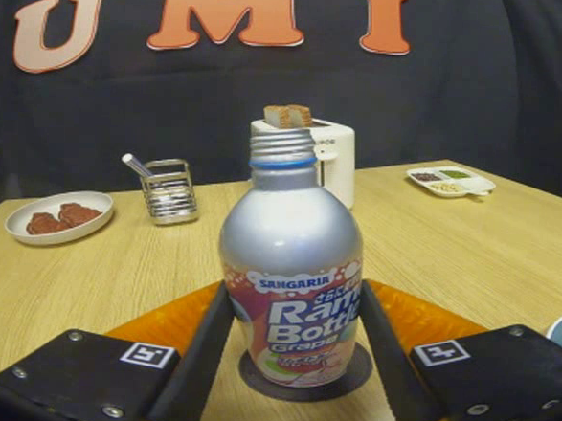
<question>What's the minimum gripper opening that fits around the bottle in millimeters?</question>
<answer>55</answer>
